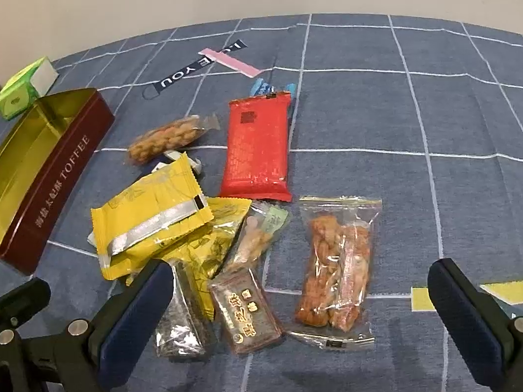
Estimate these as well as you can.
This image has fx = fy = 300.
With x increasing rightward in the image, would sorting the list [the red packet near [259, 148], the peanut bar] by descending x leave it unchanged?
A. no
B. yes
B
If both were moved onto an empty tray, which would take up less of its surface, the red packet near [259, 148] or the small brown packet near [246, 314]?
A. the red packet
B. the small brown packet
B
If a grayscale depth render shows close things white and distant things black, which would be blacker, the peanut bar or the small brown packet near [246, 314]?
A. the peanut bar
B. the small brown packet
A
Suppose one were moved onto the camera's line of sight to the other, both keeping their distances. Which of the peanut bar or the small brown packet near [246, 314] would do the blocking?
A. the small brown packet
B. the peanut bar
A
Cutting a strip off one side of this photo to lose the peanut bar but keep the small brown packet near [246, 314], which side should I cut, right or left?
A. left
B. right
A
